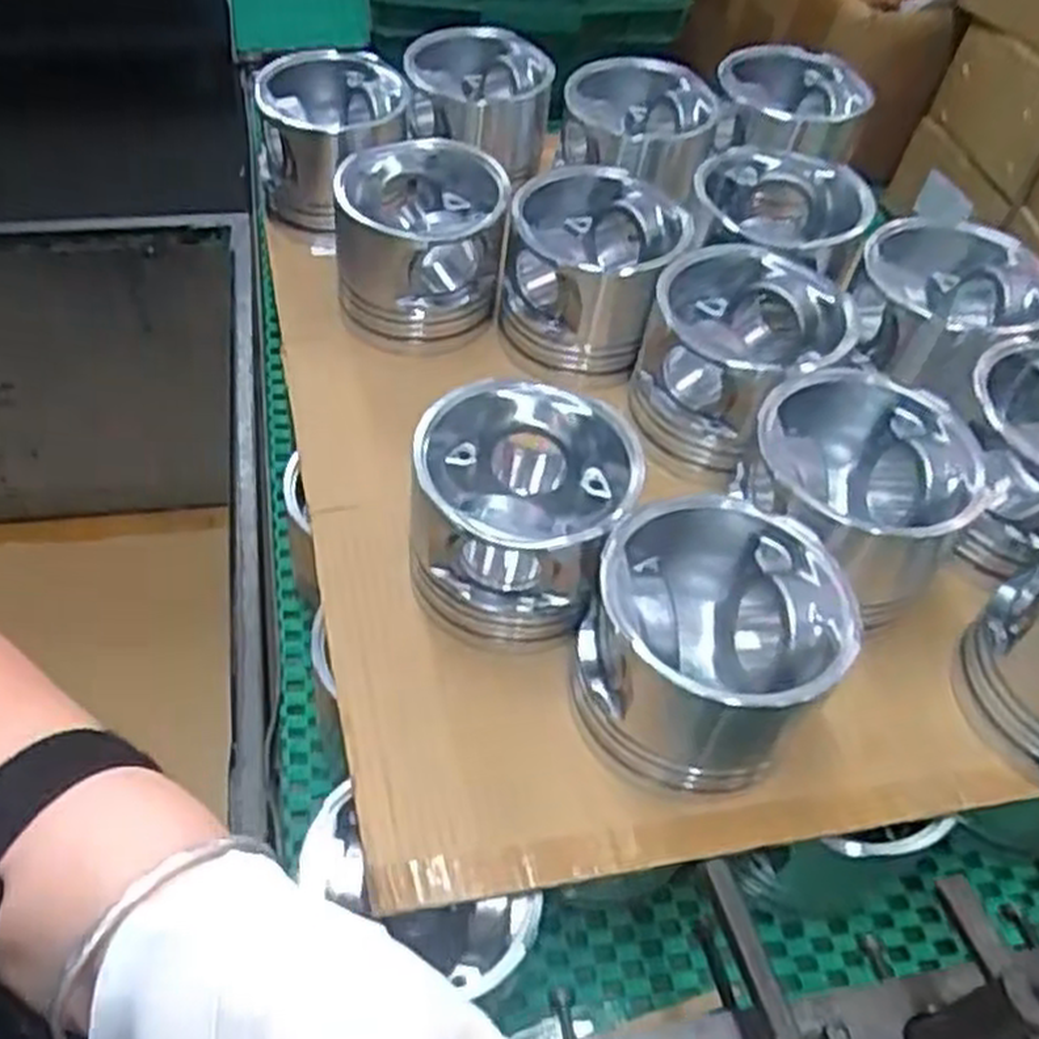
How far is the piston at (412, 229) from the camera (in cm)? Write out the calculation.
Edge pixels: (424, 138), (424, 343)
Actual span ≈ 13.8 cm
Span in the image = 343 - 138 = 205 px
Focal length ≈ 950 px
Distance from the camera = focal length · actual span / span in the image = 950 · 13.8 / 205 = 64.0 cm
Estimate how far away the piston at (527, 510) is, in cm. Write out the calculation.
Edge pixels: (527, 381), (527, 641)
Actual span ≈ 13.5 cm
Span in the image = 641 - 381 = 260 px
Distance from the camera = focal length · actual span / span in the image = 950 · 13.5 / 260 = 49.3 cm
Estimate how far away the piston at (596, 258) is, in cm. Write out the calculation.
Edge pixels: (596, 166), (596, 376)
Actual span ≈ 14.1 cm
Span in the image = 376 - 166 = 210 px
Distance from the camera = focal length · actual span / span in the image = 950 · 14.1 / 210 = 63.8 cm
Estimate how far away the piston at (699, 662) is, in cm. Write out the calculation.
Edge pixels: (715, 495), (715, 792)
Actual span ≈ 14.0 cm
Span in the image = 792 - 495 = 297 px
Distance from the camera = focal length · actual span / span in the image = 950 · 14.0 / 297 = 44.8 cm
